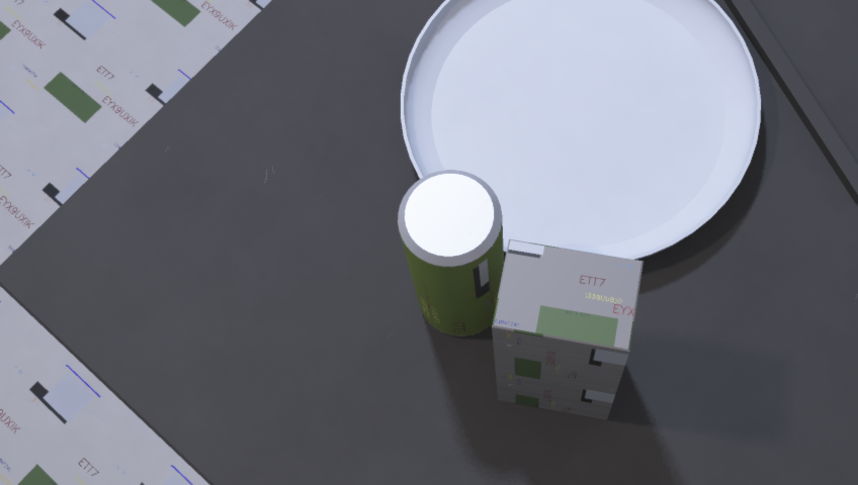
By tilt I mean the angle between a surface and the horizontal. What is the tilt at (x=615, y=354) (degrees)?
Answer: Approx. 89°.
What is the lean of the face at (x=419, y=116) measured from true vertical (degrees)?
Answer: Approx. 56°.
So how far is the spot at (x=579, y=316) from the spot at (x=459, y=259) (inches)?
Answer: Approx. 3 in.
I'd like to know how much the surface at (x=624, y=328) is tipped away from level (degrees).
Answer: Approx. 0°.
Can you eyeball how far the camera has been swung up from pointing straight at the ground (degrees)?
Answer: Approx. 21°.
